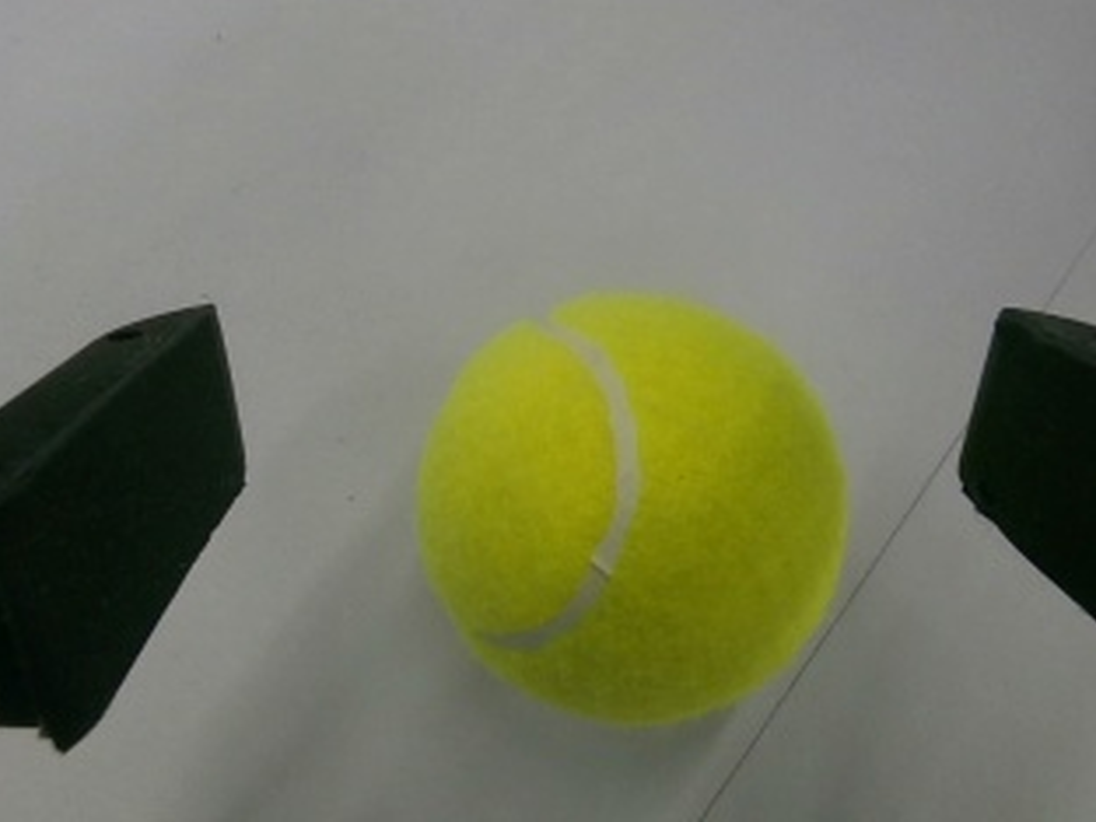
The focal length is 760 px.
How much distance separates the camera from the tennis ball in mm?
91 mm, roughly.

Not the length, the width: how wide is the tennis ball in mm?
roughly 60 mm

